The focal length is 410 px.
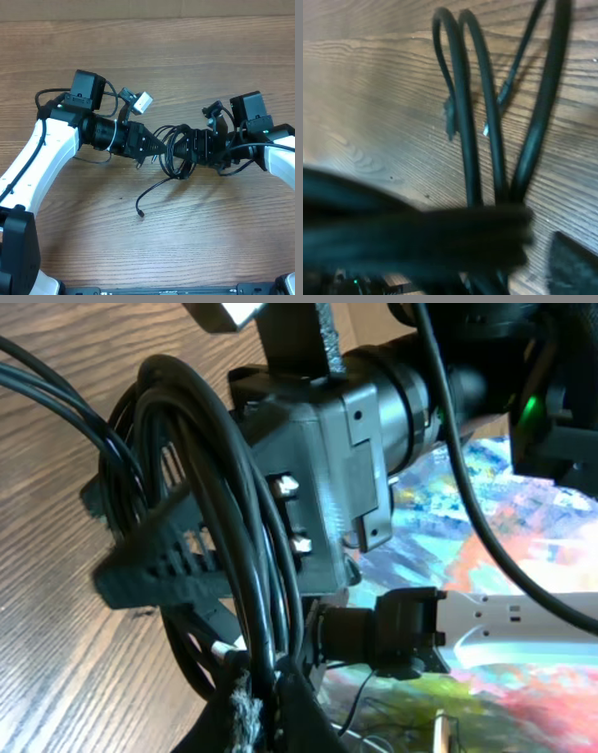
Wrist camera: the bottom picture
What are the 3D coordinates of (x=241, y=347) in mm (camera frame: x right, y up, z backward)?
(-62, 191, -425)

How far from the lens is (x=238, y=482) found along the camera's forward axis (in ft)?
0.293

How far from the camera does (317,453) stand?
0.123 metres

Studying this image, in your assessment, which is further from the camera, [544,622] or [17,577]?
[544,622]

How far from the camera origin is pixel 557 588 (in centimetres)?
104.9

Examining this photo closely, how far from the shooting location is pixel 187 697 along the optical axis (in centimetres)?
32.1

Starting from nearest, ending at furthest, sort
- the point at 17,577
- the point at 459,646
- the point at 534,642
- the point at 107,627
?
1. the point at 17,577
2. the point at 107,627
3. the point at 534,642
4. the point at 459,646

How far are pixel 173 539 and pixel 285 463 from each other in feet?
0.133

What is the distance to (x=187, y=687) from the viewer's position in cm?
32.2

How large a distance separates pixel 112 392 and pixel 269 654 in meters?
0.256

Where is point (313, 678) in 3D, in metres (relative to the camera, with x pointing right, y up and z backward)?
(0.015, -0.166, -0.450)

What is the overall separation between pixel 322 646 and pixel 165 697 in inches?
8.15

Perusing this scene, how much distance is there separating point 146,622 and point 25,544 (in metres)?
0.104

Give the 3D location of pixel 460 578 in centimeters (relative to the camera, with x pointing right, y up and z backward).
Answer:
(42.8, -13.5, -111.0)

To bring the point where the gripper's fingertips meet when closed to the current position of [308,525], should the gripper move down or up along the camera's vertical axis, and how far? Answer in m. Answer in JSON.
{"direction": "up", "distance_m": 0.035}

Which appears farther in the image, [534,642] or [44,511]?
[534,642]

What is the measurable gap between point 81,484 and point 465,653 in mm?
349

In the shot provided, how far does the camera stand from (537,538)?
0.980m

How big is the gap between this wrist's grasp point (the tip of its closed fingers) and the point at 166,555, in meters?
0.049

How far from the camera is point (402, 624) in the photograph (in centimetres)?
41.2

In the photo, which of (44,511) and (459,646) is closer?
(44,511)

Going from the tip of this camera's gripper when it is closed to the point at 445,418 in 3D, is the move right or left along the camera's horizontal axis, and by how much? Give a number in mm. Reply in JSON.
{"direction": "right", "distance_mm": 68}

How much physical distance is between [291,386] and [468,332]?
0.082 m

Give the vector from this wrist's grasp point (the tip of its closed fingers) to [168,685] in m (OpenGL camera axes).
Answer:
(-0.092, -0.086, -0.209)

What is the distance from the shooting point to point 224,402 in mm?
390

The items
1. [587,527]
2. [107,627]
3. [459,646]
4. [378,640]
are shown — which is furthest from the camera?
[587,527]

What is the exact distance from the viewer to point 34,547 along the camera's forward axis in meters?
0.218
